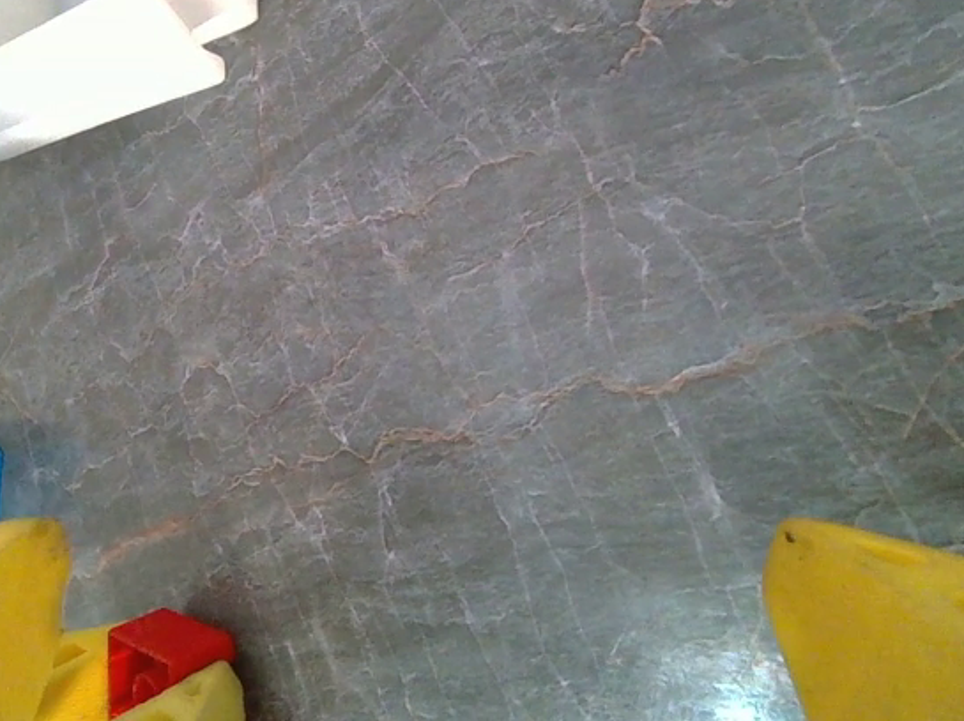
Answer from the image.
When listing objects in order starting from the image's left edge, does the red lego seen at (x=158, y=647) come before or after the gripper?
before
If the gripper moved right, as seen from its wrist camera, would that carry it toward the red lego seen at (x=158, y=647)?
no
